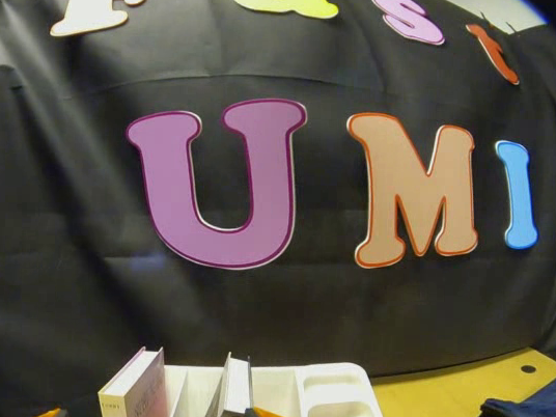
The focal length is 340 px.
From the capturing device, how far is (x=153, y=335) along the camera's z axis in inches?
21.57

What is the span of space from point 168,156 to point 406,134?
441mm

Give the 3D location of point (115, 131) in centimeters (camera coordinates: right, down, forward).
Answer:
(-26.7, -16.4, 52.1)

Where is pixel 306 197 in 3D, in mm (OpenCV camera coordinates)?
(49, -22, 566)

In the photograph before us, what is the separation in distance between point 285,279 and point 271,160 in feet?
0.77

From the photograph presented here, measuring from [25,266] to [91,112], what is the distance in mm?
346

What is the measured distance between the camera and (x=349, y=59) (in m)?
0.61

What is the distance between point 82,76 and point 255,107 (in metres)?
0.34

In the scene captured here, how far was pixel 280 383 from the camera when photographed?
453mm

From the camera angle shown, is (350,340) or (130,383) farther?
(350,340)

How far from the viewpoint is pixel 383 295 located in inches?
24.48

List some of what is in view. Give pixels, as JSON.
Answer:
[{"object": "white bookshelf", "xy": [321, 396]}]

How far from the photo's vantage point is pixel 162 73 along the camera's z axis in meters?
0.55

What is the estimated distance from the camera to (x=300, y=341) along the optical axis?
614 mm

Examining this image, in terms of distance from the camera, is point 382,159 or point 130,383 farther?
point 382,159

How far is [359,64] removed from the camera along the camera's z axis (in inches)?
24.04

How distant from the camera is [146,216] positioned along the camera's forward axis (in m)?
0.53
